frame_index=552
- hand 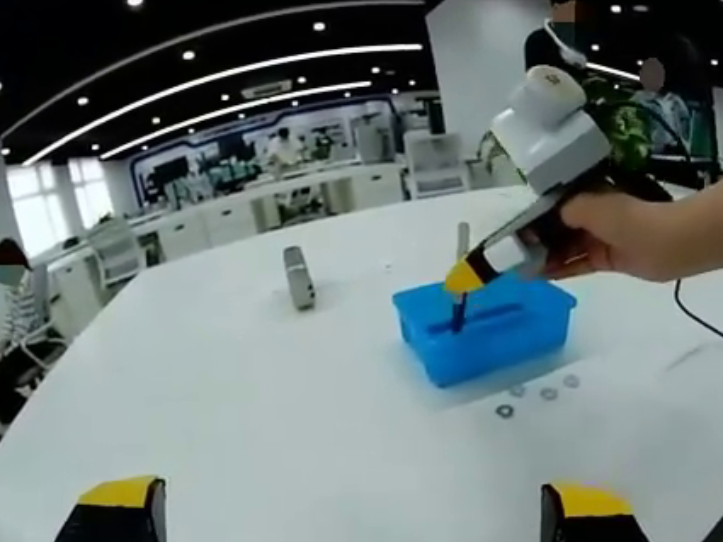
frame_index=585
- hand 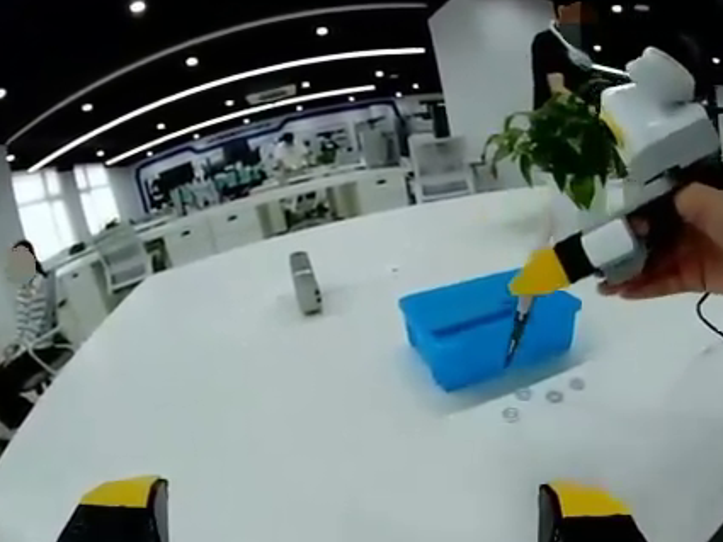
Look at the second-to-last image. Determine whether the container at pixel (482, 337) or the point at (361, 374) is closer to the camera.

the container at pixel (482, 337)

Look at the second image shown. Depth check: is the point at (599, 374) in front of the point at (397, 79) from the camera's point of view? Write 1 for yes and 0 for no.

1

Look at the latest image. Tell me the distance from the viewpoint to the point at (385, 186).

2.829 metres

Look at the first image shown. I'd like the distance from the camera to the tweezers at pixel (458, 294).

0.314 metres

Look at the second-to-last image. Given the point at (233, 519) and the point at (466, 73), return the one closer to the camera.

the point at (233, 519)

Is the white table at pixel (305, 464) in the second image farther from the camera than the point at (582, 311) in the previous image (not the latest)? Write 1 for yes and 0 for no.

0

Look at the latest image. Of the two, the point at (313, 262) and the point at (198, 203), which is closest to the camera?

the point at (313, 262)

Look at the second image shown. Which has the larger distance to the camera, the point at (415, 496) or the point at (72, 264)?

the point at (72, 264)

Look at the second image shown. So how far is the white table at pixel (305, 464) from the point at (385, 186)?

2.717 metres

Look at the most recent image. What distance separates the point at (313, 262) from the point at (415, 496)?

0.616 metres

